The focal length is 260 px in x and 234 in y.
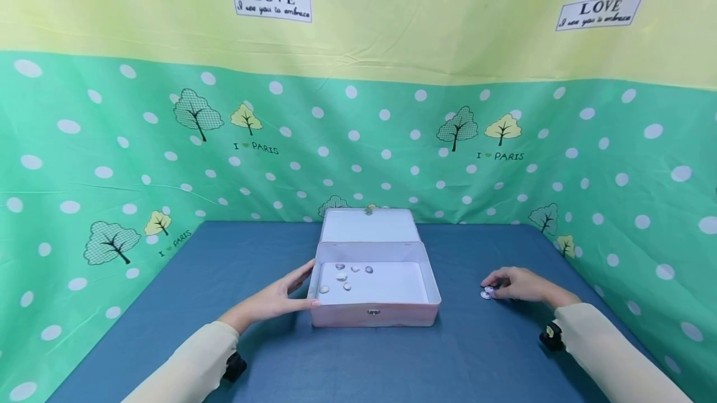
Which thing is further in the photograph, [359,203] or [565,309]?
[359,203]

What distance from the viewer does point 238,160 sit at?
0.661 m

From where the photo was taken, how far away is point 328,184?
70.2 centimetres

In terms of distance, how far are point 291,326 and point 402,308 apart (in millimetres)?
218

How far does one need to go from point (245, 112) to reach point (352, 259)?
0.454 m

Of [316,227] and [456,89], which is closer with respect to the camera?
[456,89]

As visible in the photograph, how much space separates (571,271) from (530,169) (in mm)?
291

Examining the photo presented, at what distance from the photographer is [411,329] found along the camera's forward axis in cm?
50.0

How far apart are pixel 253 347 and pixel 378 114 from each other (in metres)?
0.579

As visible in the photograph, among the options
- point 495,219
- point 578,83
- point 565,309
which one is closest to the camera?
point 565,309

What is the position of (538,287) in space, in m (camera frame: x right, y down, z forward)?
(0.315, 0.171, 0.467)

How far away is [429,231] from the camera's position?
75.9cm

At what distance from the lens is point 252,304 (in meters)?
0.418

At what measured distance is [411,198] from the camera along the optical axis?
0.735 metres

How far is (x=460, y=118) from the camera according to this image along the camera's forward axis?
2.057 feet

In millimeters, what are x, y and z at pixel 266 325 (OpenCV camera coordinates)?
(-186, 266, 505)

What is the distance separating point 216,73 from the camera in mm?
545

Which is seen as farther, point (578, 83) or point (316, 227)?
point (316, 227)

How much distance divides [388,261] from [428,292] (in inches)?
4.76

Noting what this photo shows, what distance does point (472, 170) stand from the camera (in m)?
0.703

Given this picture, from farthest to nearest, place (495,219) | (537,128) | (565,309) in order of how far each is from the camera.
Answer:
(495,219)
(537,128)
(565,309)

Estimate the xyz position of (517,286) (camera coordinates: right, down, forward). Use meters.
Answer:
(0.297, 0.180, 0.499)

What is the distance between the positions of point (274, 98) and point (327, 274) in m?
0.444
